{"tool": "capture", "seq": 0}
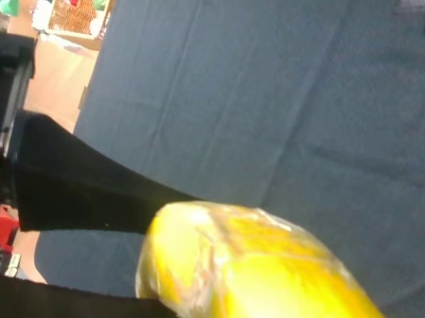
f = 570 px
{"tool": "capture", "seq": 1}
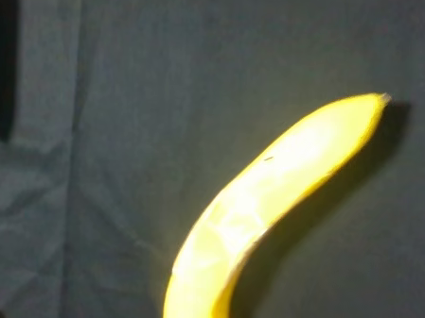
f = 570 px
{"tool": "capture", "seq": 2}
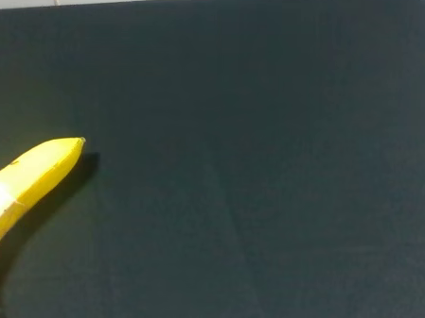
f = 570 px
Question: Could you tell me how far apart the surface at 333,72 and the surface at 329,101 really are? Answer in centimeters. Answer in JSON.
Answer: {"value_cm": 4.6}

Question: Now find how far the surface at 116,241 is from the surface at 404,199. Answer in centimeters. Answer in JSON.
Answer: {"value_cm": 23.2}

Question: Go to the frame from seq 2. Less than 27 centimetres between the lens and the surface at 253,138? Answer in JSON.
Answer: {"value": false}

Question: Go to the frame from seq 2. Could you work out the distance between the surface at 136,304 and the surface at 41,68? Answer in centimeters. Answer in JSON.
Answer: {"value_cm": 28.7}

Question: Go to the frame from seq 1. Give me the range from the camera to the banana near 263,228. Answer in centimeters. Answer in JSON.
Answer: {"value_cm": 29.8}

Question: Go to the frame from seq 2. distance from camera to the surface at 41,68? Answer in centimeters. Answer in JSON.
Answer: {"value_cm": 57.9}

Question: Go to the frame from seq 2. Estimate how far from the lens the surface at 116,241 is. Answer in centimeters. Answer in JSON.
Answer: {"value_cm": 43.7}

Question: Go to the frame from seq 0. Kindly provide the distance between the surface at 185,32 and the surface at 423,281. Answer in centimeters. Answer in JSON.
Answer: {"value_cm": 34.2}

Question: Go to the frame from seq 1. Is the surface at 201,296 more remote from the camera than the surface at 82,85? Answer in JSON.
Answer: {"value": false}

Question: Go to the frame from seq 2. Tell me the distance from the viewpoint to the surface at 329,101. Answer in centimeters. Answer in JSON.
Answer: {"value_cm": 55.4}

